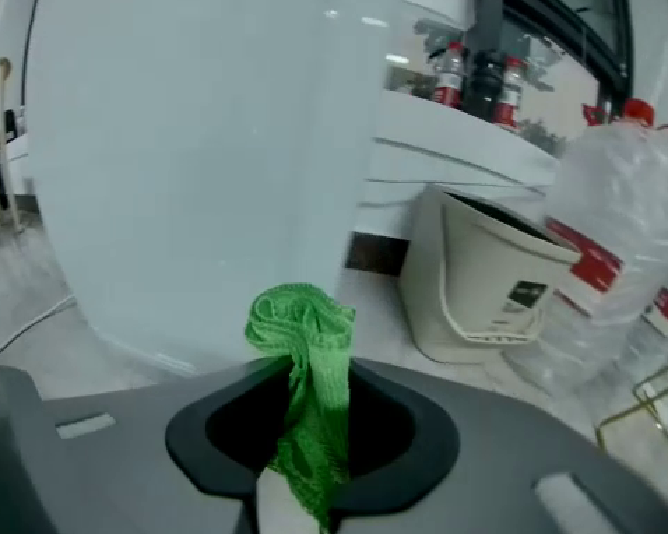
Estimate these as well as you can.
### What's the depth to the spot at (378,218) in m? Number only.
0.431

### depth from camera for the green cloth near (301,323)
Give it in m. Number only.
0.103

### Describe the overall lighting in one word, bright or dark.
Bright

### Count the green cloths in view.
One green cloth

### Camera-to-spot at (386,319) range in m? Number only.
0.370

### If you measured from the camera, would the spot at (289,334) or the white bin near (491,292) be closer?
spot at (289,334)

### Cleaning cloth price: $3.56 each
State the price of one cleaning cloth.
One cleaning cloth costs $3.56.

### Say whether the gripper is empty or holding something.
The gripper is holding something.

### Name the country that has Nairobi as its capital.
Nairobi is the capital of Kenya.

